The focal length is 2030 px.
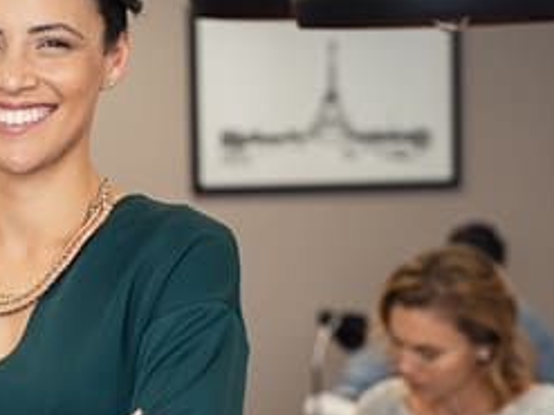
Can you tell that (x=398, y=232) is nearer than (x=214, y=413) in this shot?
No

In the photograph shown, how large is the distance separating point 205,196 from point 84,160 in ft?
18.6

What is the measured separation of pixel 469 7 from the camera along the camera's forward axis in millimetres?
2806

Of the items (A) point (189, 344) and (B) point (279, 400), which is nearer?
(A) point (189, 344)

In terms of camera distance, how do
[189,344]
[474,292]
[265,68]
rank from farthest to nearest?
[265,68] > [474,292] > [189,344]

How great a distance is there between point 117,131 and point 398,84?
1106mm

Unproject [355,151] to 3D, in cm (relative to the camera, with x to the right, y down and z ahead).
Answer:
(30, -21, 782)

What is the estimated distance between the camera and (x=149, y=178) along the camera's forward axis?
761 cm

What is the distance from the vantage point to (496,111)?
7989 millimetres

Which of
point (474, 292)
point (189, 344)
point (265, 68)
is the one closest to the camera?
point (189, 344)

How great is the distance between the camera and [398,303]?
13.5ft

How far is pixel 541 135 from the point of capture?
8.04m

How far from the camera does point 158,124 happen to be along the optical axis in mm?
7599

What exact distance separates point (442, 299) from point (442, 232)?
3.86 metres

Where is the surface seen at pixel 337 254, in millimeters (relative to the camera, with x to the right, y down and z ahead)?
(230, 180, 7793)

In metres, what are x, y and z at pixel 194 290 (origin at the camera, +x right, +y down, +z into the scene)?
(-0.08, 0.08, 1.93)

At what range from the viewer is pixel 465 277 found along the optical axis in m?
4.11

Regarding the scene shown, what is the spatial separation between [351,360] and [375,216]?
777 mm

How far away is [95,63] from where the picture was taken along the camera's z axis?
196 cm

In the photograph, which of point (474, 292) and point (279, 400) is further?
point (279, 400)

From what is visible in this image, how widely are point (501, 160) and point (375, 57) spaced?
2.15ft

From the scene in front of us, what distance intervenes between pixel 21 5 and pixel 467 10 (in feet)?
3.35

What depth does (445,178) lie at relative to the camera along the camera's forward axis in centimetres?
791
